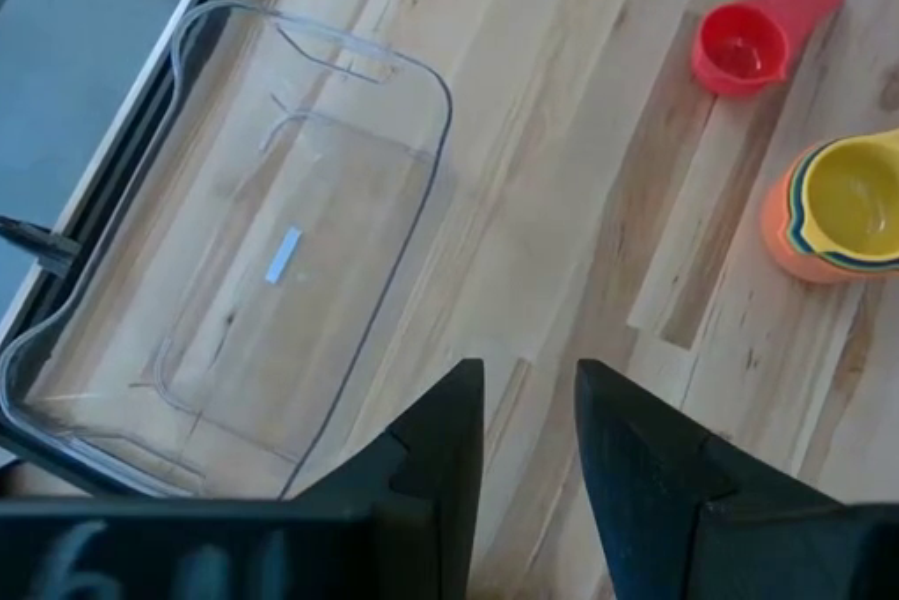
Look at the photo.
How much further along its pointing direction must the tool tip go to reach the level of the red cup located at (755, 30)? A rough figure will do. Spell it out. Three hundred twenty-seven millimetres
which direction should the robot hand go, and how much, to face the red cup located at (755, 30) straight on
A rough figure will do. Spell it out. One hundred seventy-four millimetres right and eighty-nine millimetres up
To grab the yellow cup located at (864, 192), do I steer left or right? Right
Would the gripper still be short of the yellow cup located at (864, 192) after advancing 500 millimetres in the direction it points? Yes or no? No
